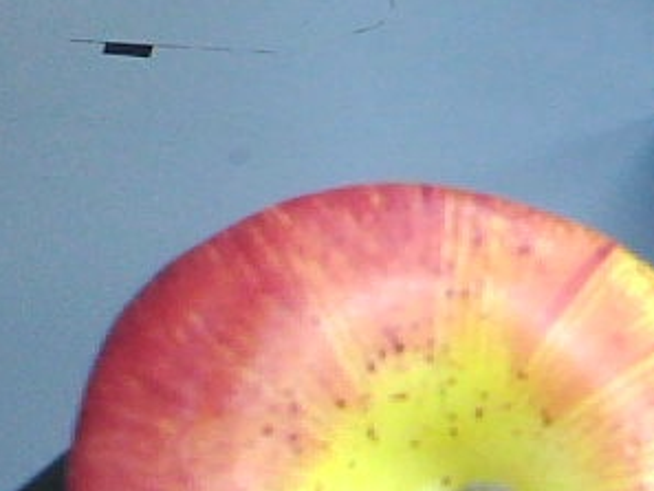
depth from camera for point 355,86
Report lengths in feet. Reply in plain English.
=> 4.7ft, roughly.
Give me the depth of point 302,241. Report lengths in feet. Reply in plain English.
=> 0.4ft.
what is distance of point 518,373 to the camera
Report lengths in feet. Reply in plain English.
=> 0.3ft or so.
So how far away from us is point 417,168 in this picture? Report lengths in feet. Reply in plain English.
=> It's about 4.4ft away.
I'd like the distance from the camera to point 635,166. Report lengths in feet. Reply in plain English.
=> It's 4.3ft away.
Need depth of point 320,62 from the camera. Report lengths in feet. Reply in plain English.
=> Looks like 4.7ft.
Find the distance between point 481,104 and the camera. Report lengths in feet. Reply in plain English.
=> I'd say 4.6ft.
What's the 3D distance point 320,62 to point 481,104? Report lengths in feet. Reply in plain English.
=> ~0.7ft
